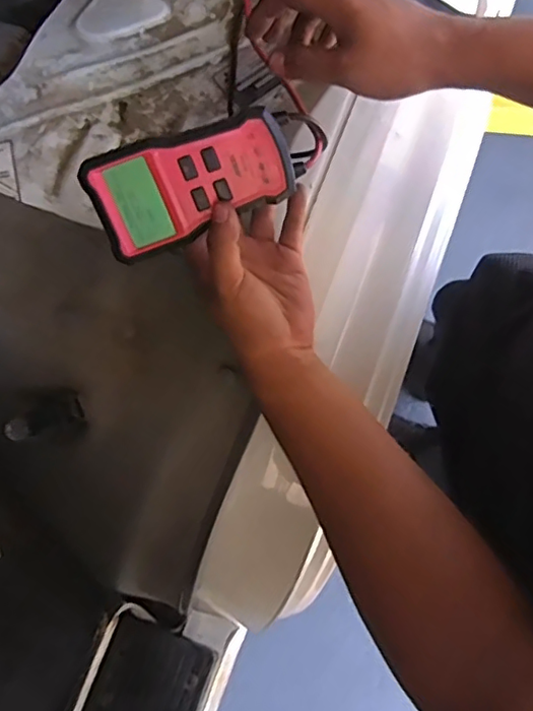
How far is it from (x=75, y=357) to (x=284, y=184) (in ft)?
0.800

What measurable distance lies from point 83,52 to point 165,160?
237 millimetres

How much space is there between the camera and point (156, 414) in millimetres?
506

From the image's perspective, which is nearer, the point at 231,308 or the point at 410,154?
the point at 231,308

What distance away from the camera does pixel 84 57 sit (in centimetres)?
54.1

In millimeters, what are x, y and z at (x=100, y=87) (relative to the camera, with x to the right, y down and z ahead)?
(-163, -261, 542)

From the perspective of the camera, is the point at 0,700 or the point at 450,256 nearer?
the point at 0,700

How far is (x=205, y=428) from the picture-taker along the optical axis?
0.491 m

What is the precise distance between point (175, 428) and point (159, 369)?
0.050m

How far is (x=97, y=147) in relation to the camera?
1.779 feet

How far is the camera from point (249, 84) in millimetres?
545

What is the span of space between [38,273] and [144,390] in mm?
145

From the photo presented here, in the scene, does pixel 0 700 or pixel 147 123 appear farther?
pixel 0 700

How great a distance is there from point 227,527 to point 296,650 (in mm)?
676

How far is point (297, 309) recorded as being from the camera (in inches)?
17.88

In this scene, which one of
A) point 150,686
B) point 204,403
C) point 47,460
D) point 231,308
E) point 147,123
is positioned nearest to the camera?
point 231,308

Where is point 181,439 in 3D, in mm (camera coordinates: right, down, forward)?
(-69, 65, 497)

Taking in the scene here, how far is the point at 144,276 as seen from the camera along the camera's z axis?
20.72 inches

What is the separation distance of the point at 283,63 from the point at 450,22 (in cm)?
11.5

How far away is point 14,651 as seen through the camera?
70.0 cm

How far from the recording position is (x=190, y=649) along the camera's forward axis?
0.755m

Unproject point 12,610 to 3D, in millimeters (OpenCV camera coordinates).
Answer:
(-276, 271, 706)

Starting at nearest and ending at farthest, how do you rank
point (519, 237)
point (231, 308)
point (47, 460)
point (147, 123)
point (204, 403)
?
point (231, 308) < point (204, 403) < point (147, 123) < point (47, 460) < point (519, 237)
